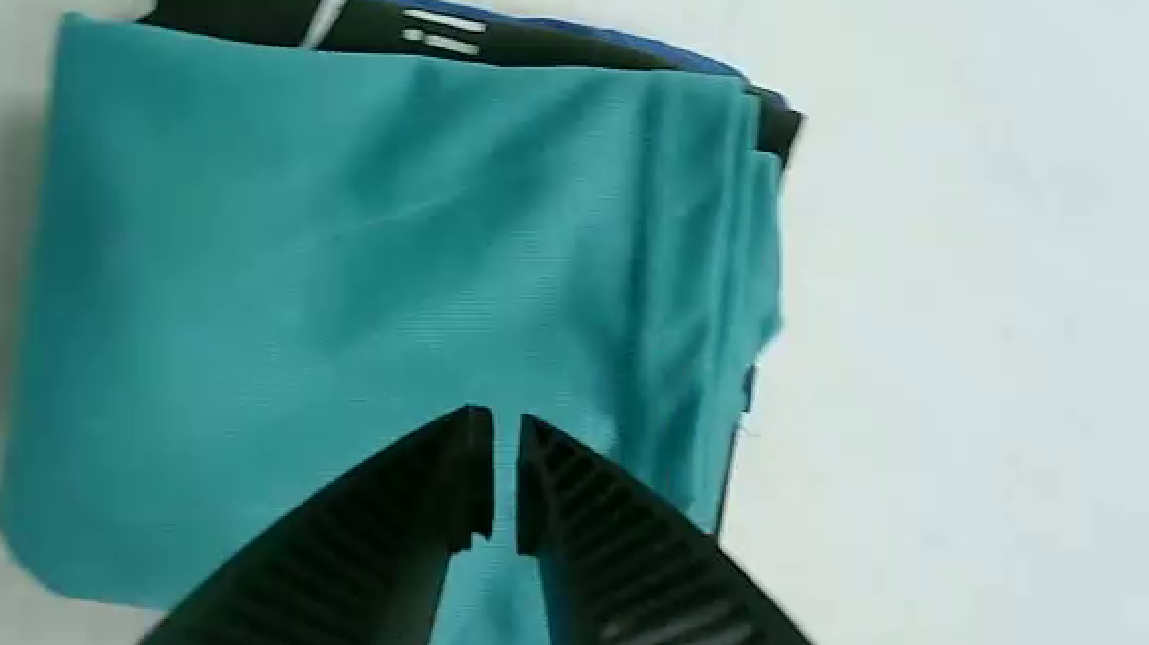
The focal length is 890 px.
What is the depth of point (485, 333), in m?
0.201
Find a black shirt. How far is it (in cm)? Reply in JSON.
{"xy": [228, 4], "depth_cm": 21.6}
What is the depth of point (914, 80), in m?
0.323
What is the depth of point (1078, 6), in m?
0.348
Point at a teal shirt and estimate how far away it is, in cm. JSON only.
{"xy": [364, 270], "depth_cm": 19.9}
